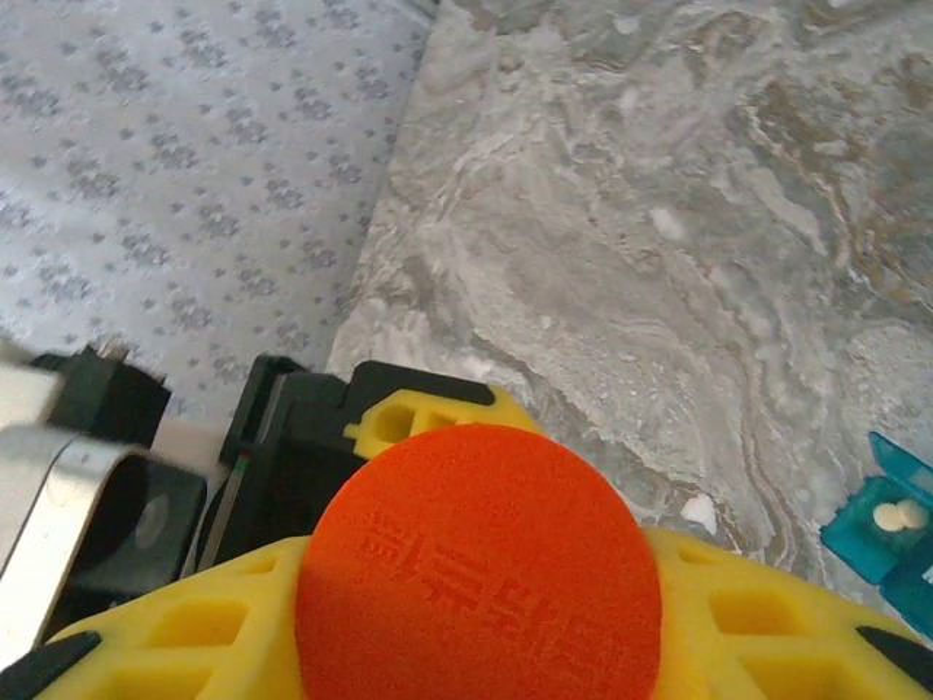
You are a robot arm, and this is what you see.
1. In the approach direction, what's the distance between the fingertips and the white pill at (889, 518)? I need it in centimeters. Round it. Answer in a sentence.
The approach depth from the fingertips to the white pill at (889, 518) is about 11 cm.
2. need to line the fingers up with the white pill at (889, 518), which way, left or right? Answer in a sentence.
To grasp the white pill at (889, 518), the jaws have to slide right.
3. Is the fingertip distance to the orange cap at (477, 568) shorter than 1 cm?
no
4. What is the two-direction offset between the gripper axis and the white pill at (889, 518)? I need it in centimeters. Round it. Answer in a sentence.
Aligning the claw with the white pill at (889, 518) in the gripper frame takes 18 cm to the right and 9 cm down.
